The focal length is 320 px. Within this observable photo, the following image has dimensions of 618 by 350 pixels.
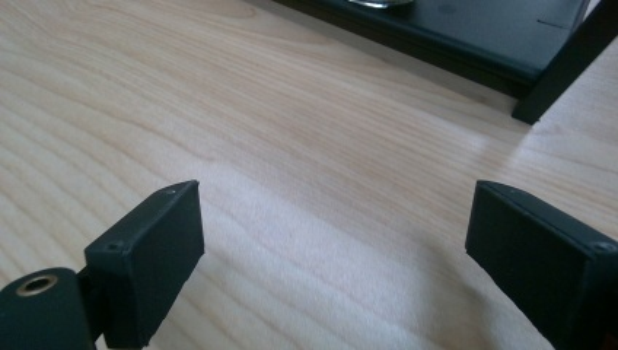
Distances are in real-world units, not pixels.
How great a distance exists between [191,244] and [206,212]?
3.5 centimetres

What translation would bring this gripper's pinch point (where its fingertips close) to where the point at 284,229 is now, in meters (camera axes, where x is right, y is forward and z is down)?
(-0.017, 0.000, 0.013)

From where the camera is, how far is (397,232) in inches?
4.43

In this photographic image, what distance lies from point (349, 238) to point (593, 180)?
10.3 cm

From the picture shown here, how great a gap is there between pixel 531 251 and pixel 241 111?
0.117 meters

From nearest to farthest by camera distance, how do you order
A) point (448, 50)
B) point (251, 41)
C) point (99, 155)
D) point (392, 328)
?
1. point (392, 328)
2. point (99, 155)
3. point (448, 50)
4. point (251, 41)

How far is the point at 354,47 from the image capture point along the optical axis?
16.9 cm

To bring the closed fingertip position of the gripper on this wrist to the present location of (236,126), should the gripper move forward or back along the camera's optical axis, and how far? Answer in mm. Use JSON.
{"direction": "forward", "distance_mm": 26}

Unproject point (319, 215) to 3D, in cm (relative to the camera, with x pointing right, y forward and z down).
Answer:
(0.4, 11.6, 1.5)

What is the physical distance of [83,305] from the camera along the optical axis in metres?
0.052

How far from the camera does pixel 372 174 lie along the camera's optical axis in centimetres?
12.6

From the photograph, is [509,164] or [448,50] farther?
[448,50]

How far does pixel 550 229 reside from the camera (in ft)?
0.206

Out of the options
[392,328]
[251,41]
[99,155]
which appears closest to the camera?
[392,328]

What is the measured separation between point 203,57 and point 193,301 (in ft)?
0.394

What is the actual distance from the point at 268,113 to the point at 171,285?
8.9 cm

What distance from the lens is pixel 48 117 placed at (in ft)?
0.459

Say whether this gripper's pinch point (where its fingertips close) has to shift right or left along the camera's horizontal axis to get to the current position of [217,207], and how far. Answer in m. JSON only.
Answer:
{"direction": "left", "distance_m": 0.042}

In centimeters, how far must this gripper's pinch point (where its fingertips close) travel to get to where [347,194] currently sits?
1.0

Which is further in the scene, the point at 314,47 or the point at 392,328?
the point at 314,47

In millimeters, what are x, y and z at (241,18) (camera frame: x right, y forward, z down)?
(-39, 183, -90)

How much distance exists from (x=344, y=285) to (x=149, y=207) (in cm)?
6.4

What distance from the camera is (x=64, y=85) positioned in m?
0.151

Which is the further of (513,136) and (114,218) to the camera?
(513,136)

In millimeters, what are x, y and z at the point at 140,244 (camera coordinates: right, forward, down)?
(-32, 61, 13)

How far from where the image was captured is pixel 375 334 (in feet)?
0.311

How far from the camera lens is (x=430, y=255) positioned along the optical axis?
0.108 meters
